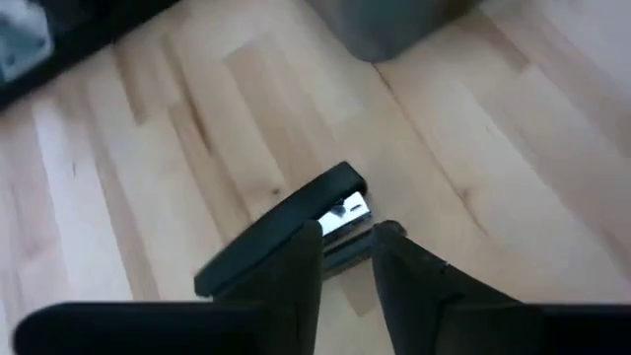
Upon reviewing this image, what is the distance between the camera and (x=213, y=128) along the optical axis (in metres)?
0.243

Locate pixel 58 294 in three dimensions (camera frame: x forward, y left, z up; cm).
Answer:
(22.9, 18.9, -8.2)

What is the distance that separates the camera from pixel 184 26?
0.921ft

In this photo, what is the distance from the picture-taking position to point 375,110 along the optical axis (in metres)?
0.221

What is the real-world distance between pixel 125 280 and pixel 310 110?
0.579ft

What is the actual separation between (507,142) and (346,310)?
13.9cm

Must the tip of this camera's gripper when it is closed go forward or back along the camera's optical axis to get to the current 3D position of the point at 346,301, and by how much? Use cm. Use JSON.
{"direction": "forward", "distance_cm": 7.9}

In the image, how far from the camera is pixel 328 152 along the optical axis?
0.718ft

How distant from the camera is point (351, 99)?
0.745ft

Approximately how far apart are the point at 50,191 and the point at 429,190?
0.294 m

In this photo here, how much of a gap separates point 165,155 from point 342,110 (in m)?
0.140

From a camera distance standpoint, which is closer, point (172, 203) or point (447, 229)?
point (447, 229)

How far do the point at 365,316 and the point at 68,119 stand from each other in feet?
0.962

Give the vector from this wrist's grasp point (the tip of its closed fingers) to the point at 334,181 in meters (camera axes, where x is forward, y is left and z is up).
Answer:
(0.074, 0.001, 0.018)

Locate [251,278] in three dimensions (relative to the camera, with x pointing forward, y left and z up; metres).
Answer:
(0.067, 0.014, -0.021)

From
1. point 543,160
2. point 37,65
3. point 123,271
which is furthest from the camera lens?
point 37,65

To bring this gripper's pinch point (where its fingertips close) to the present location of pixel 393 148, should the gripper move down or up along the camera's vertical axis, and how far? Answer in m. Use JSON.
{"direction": "up", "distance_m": 0.040}

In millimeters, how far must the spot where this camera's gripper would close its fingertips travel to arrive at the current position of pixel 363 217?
77

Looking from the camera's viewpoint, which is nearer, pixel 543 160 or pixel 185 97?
pixel 543 160

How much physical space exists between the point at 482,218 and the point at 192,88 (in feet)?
0.760

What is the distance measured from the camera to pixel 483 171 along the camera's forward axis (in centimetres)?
19.0

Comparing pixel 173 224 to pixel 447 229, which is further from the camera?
pixel 173 224

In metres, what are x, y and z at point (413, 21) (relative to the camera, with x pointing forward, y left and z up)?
(0.208, -0.062, 0.105)

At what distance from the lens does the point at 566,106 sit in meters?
0.192

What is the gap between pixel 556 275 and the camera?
16.5cm

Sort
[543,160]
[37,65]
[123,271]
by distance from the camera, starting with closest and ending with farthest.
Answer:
[543,160], [123,271], [37,65]

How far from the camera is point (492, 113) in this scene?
7.91 inches
